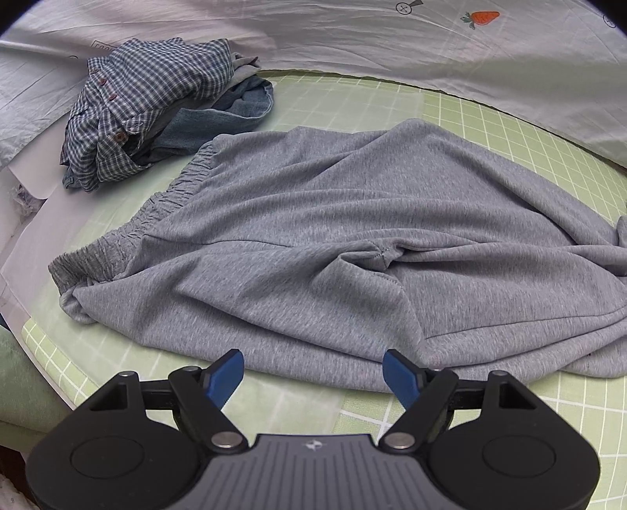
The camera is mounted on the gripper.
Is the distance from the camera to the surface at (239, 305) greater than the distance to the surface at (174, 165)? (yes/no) no
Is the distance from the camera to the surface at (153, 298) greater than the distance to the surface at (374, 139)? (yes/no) no
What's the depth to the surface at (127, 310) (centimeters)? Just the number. 22.0
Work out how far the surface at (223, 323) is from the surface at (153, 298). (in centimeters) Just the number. 6.7
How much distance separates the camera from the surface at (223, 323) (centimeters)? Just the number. 22.5
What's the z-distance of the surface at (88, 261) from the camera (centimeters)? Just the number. 22.3
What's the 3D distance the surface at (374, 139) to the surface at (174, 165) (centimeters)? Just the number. 28.0
